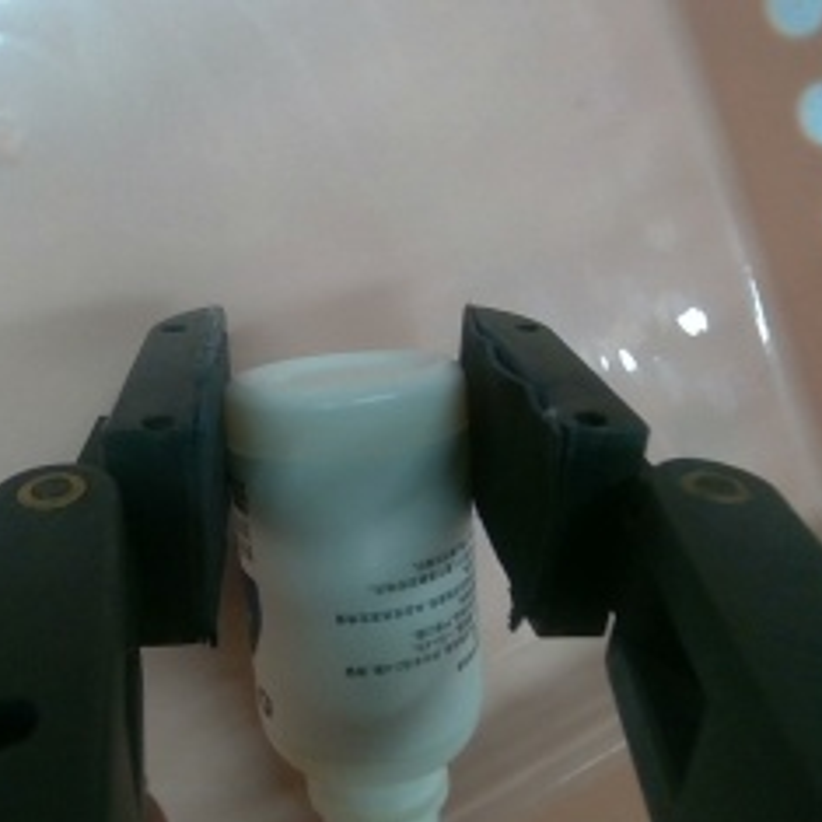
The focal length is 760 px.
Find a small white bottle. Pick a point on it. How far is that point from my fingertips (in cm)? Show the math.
Where the fingertips would meet: at (338, 387), depth ≈ 10.8 cm
Small white bottle: at (358, 526), depth ≈ 9.0 cm
Forward = object depth - fingertip depth = 9.0 - 10.8 = -1.8 cm
Right of the fingertips ≈ 0.2 cm
Down from the fingertips ≈ 1.7 cm
Straight-line distance = √(forward² + right² + down²) = √((-1.8)² + 0.2² + 1.7²) = 2.5 cm
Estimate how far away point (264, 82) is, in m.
0.106
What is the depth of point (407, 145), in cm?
11.1
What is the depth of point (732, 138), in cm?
11.4
